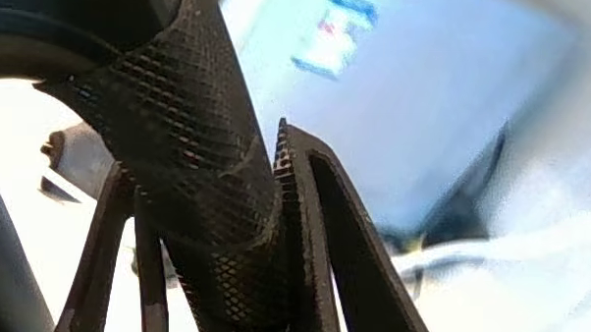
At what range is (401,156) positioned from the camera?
2.090ft

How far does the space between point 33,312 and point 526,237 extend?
584mm

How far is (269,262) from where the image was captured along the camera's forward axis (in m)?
0.102

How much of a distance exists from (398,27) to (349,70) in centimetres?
5.0

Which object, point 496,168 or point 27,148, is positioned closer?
point 27,148

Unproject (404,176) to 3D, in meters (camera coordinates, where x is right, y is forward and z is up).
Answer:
(0.104, 0.659, -0.011)

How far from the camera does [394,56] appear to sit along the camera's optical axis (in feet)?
1.810

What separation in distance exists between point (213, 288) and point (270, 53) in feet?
1.411

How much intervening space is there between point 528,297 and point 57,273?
1.409 ft

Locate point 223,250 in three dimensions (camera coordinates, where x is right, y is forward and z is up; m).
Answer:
(-0.011, 0.096, -0.013)

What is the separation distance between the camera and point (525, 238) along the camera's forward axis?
64.0 cm

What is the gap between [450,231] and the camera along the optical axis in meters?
0.710

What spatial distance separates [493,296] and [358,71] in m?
0.276

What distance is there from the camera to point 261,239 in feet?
0.323

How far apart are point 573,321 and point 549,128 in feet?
0.575

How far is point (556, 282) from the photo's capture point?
61.2 cm

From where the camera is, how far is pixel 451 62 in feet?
1.874

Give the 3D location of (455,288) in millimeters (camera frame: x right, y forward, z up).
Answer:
(162, 702, -129)

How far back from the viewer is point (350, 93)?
0.569 m
